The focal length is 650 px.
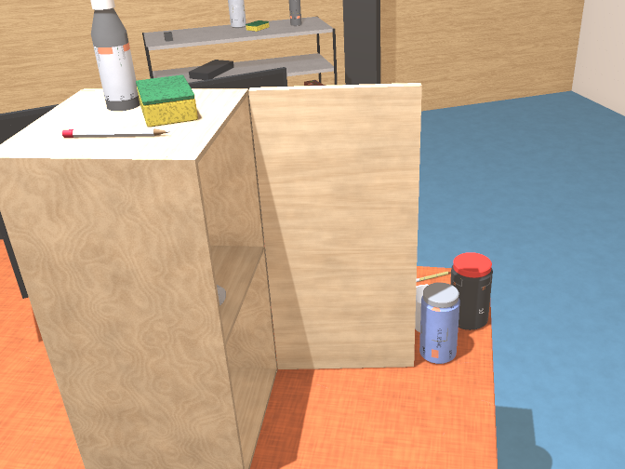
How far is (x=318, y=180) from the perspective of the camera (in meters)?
1.086

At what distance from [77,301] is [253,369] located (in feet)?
1.515

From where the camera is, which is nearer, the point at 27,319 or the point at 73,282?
the point at 73,282

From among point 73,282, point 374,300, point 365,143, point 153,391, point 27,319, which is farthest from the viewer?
point 27,319

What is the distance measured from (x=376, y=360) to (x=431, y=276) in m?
0.344

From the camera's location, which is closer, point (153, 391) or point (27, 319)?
point (153, 391)

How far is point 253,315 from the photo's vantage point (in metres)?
1.229

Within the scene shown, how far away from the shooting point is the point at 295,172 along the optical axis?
1.081 meters

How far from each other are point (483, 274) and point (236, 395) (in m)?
0.537

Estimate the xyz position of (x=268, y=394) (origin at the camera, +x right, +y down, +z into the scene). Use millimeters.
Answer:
(-82, 298, 1227)

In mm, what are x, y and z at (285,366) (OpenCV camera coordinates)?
(-53, 259, 1288)

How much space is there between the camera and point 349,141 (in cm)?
104.9

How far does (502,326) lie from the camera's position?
2500 mm

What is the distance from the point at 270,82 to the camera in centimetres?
134.7

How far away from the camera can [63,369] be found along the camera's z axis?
98.4cm

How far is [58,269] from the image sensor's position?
2.924ft

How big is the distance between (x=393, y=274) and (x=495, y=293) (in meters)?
1.648
